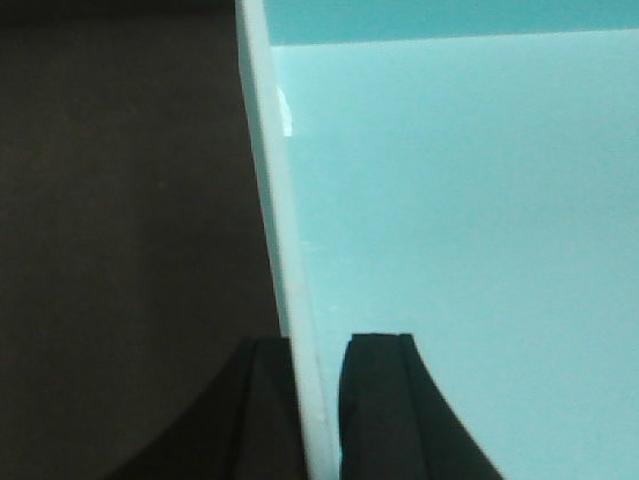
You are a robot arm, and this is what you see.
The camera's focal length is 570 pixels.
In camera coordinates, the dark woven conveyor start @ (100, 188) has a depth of 59.6 centimetres.
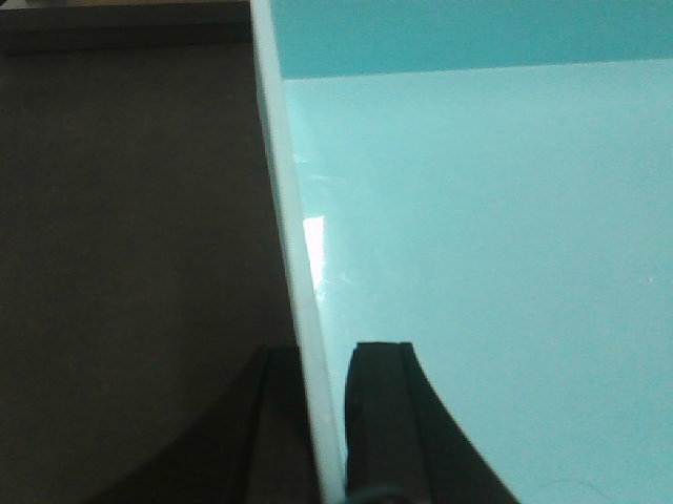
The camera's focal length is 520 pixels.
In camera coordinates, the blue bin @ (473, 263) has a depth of 21.1 centimetres.
